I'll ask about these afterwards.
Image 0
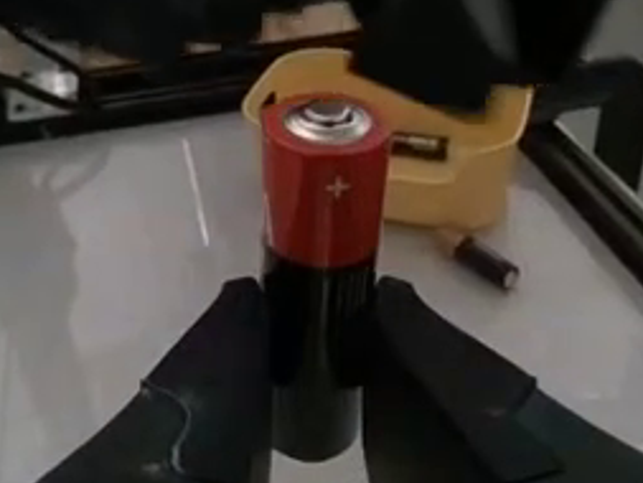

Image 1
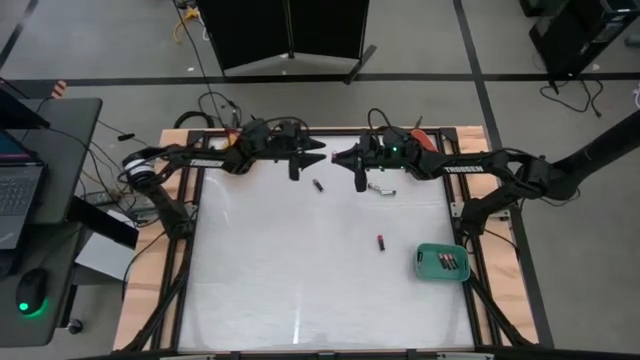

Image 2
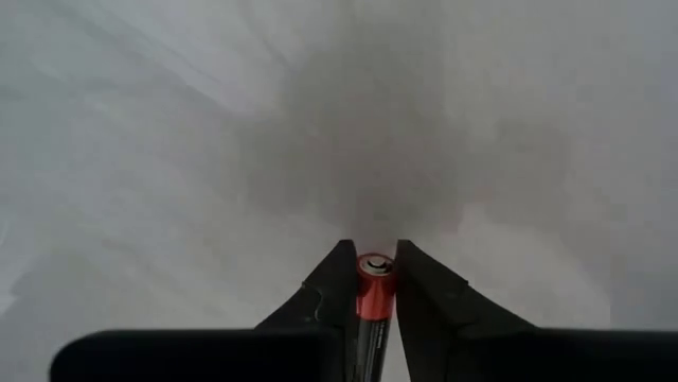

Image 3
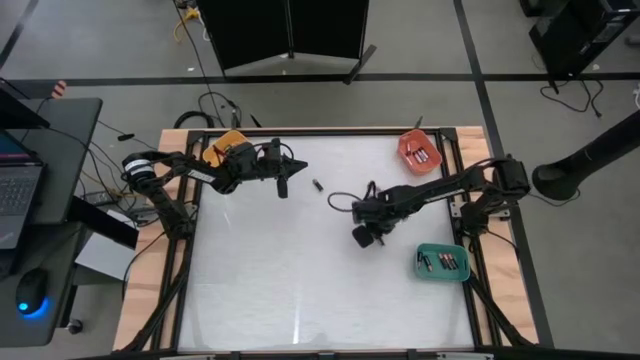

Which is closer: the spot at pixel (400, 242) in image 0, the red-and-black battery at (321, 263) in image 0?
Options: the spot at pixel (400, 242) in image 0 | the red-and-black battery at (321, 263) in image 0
the red-and-black battery at (321, 263) in image 0

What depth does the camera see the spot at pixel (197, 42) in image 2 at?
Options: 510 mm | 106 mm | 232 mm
106 mm

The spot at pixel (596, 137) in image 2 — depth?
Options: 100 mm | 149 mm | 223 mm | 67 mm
100 mm

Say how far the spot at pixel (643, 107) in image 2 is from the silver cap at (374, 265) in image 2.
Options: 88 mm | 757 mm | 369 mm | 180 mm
88 mm

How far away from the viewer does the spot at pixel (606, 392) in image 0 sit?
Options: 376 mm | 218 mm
376 mm

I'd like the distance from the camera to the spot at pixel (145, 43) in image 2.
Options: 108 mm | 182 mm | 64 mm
108 mm

